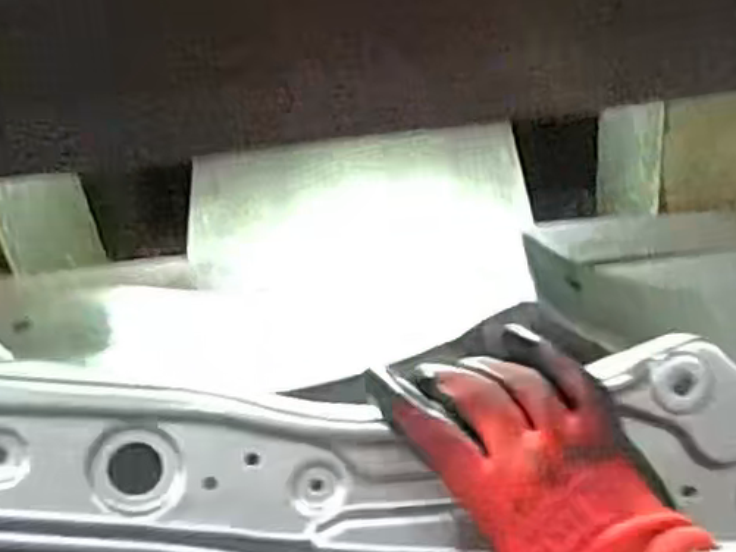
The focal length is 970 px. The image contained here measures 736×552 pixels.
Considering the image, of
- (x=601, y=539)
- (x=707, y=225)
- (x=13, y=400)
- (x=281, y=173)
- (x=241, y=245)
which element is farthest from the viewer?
(x=281, y=173)

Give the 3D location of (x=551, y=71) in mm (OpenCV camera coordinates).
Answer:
(255, -285, 1327)

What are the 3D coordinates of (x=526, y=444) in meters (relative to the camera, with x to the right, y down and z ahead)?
(0.067, 0.071, 0.406)

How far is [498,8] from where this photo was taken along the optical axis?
1328 mm

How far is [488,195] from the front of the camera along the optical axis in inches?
49.60

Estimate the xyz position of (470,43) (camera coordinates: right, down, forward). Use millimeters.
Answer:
(147, -332, 1367)

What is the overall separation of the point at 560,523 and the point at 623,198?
80.4 centimetres

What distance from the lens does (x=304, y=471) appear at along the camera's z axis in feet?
1.494

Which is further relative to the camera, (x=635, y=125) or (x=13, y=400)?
(x=635, y=125)

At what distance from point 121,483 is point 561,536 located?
20.1 cm

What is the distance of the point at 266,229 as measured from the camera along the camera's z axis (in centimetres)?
125.4

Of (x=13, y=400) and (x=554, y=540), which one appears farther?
(x=13, y=400)

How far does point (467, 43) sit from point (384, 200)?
0.275 metres

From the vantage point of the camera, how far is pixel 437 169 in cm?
131.3

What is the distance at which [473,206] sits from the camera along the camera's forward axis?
1.250m

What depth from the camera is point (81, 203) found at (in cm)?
124.2

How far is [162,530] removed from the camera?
0.450 meters

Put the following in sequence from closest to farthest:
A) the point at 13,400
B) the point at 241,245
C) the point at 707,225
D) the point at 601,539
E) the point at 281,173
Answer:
the point at 601,539 < the point at 13,400 < the point at 707,225 < the point at 241,245 < the point at 281,173

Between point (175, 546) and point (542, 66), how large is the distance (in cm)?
102.1

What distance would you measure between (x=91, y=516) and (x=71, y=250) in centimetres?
78.6

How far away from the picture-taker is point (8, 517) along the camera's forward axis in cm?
44.2

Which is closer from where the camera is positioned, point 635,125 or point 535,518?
point 535,518

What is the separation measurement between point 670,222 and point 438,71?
0.533 m
